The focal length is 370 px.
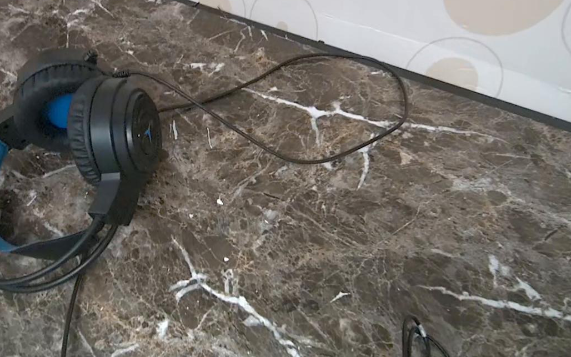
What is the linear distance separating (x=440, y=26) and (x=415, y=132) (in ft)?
0.407

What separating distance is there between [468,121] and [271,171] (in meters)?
0.218

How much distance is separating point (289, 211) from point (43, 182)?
26.1cm

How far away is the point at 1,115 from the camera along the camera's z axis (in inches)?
13.22

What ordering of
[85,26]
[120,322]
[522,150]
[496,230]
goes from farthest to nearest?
1. [85,26]
2. [522,150]
3. [496,230]
4. [120,322]

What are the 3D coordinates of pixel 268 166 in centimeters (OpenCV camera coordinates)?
(-2.2, -1.1, 39.2)

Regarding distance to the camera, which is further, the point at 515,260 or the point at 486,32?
the point at 486,32

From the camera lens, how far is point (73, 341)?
287 mm

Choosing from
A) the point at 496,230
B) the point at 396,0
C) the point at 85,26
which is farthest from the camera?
the point at 85,26

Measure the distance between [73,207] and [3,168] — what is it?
10.4cm

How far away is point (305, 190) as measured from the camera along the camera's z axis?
0.380 meters

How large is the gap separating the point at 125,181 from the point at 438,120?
1.089 ft

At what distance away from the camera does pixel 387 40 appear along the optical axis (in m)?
0.493

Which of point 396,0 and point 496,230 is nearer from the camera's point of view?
point 496,230

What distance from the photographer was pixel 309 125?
16.66 inches

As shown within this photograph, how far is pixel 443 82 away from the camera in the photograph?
0.489 meters

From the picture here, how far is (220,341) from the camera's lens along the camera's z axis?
30.1cm

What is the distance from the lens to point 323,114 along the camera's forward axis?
43.3 cm

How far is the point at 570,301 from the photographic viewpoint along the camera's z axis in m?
0.348

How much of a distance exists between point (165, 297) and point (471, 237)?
0.907 feet

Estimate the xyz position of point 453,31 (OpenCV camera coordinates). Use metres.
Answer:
(0.180, -0.153, 0.459)

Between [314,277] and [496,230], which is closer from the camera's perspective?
[314,277]

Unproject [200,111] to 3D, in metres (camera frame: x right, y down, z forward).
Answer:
(-0.102, -0.073, 0.425)
